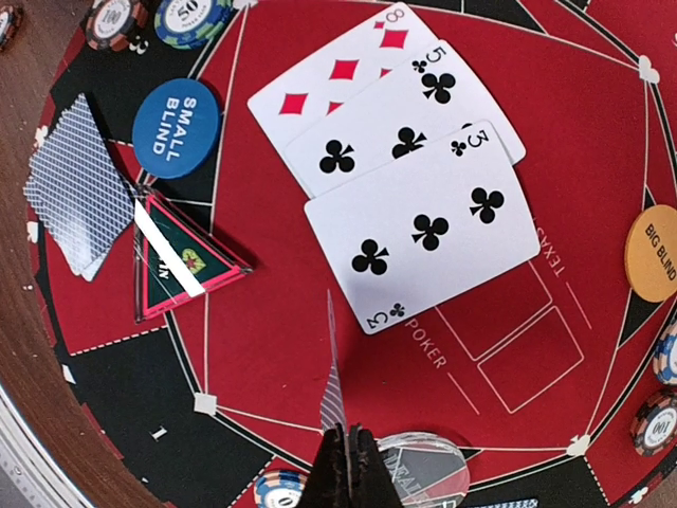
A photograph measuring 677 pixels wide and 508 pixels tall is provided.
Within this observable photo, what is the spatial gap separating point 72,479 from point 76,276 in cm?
19.1

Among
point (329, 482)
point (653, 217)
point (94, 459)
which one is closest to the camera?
point (329, 482)

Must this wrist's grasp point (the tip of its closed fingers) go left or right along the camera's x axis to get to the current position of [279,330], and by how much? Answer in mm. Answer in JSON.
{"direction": "left", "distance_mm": 30}

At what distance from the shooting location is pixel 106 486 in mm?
189

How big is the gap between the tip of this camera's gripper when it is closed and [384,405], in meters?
0.067

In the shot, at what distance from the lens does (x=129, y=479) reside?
0.184 meters

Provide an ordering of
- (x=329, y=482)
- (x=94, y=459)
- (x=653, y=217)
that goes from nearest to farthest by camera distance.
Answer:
(x=329, y=482) → (x=653, y=217) → (x=94, y=459)

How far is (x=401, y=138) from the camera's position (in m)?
0.139

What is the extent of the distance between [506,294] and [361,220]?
70 mm

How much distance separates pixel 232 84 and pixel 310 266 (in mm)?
90

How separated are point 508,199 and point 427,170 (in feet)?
0.117

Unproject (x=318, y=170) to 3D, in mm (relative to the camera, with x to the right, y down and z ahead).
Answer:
(-10, -33, 144)

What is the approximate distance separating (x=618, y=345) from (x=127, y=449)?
29.0cm

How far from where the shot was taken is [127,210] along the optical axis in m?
0.154

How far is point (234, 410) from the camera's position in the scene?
16.3 centimetres

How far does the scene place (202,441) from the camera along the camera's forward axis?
0.552 ft

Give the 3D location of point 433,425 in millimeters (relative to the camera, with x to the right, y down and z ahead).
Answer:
(43, 83, 154)

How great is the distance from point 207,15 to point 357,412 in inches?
7.91

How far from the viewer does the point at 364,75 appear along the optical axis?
0.455ft

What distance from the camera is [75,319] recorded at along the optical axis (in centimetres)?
17.0

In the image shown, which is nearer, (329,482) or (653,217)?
(329,482)

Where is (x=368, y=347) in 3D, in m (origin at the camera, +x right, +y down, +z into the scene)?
(0.011, 0.042, 0.152)

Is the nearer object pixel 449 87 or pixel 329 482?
pixel 329 482

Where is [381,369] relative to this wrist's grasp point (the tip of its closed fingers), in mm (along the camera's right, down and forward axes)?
(15, -2, 61)

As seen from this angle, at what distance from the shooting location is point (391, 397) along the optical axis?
0.154 metres

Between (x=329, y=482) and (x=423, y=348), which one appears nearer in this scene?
(x=329, y=482)

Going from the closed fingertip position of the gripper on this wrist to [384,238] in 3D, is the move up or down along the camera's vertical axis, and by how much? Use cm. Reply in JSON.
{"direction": "up", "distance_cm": 5.9}
